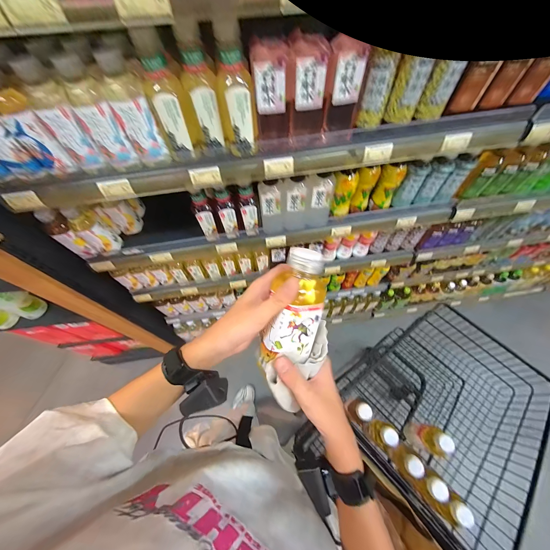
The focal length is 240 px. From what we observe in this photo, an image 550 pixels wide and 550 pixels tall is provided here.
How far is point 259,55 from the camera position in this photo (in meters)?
0.389

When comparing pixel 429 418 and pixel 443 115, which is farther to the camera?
pixel 429 418

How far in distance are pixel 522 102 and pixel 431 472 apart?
0.914m

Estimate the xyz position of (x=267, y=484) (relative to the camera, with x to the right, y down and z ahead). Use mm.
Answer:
(-12, 324, 364)

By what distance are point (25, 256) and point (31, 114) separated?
0.408m

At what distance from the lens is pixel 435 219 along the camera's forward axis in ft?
2.814

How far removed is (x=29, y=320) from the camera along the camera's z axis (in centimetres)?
100.4

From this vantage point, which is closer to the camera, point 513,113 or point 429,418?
point 513,113

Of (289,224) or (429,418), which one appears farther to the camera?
(429,418)

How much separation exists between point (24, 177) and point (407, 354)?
4.166 feet

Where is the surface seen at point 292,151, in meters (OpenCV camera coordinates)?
(0.039, -0.279, 0.534)

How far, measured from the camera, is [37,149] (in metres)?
0.454

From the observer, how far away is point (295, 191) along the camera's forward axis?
0.634m

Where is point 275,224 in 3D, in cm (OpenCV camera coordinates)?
(0.3, -16.2, 75.6)

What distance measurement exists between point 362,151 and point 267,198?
256 millimetres

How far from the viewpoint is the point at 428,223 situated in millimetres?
879

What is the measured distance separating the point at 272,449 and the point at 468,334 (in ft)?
2.461

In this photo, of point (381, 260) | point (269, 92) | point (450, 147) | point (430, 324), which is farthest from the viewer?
point (381, 260)

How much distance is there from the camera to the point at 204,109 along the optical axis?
44.3cm

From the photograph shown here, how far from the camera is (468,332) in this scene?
804 mm

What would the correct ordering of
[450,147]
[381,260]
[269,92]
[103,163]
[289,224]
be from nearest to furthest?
[269,92], [103,163], [450,147], [289,224], [381,260]

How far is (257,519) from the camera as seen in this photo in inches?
11.60

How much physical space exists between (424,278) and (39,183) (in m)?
1.605
